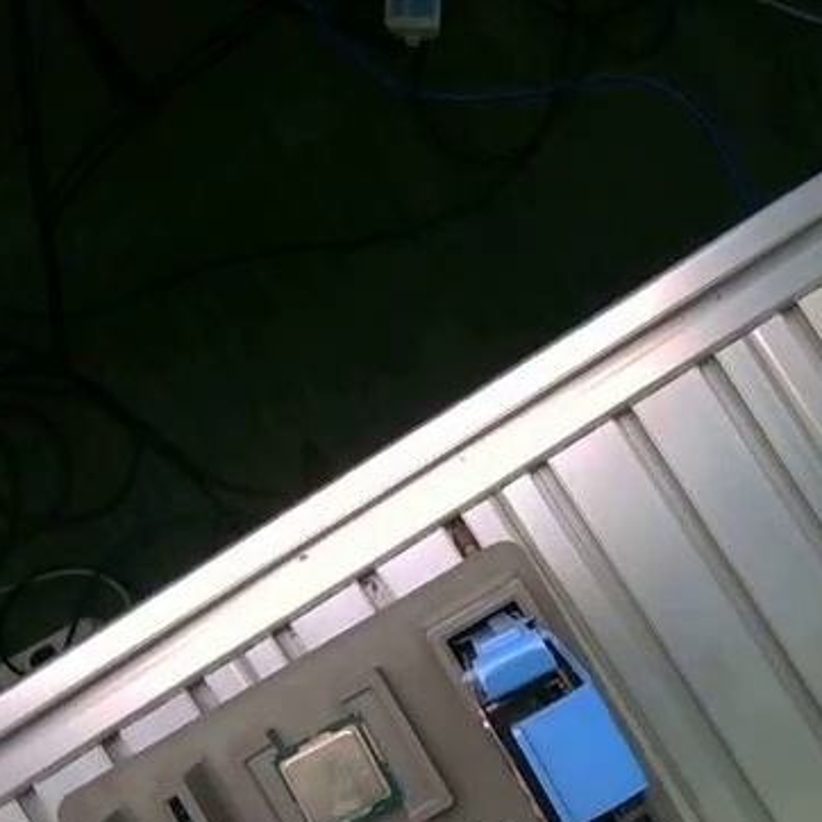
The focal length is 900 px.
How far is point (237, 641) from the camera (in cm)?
35.3
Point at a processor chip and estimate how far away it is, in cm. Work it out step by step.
Position in the image: (334, 775)
Endpoints: (315, 739), (360, 821)
Span in pixels = sqrt((360 - 315)^2 + (821 - 739)^2) = 94 px
Actual span ≈ 3.5 cm
Distance from the camera = focal length * actual span / span in pixels = 900 * 3.5 / 94 = 33.5 cm
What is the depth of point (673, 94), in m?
1.206
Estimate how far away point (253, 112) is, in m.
1.193
